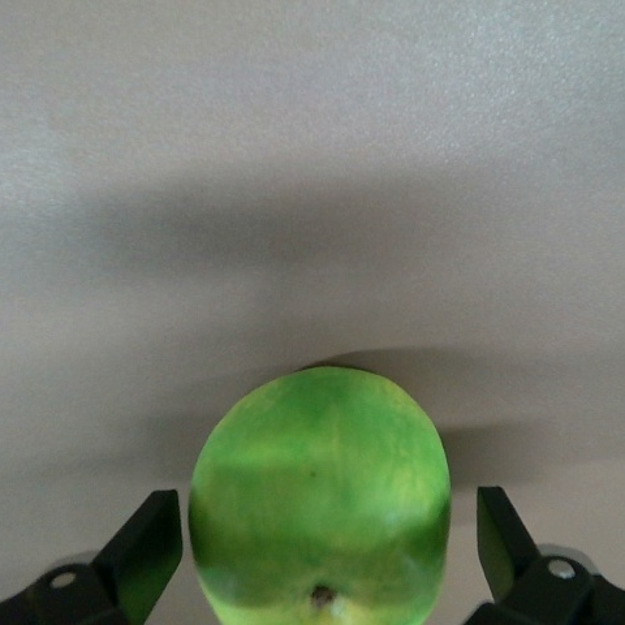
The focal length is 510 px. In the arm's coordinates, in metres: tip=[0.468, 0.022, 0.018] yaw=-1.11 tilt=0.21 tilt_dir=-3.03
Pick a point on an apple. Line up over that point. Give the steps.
Apple: pixel (319, 496)
Where the gripper would land: (329, 497)
Gap right in the image: about 0.002 m
Gap up in the image: about 0.027 m
Image right, in the arm's axes = (cos(yaw), sin(yaw)) = (cos(-1.11), sin(-1.11)) = (0.445, -0.896)
Image up, in the arm's axes = (-sin(yaw), cos(yaw)) = (0.896, 0.445)
Move = gap right * image right + gap up * image up = 0.002 * (0.445, -0.896) + 0.027 * (0.896, 0.445) = (0.025, 0.010) m
Target = tip + move = (0.468, 0.022) + (0.025, 0.010) = (0.493, 0.032) m
Distance to move = sqrt(0.025^2 + 0.010^2) = 0.027 m
Lined up before the move (within 0.02 m)? 0.027 >= 0.02, so no
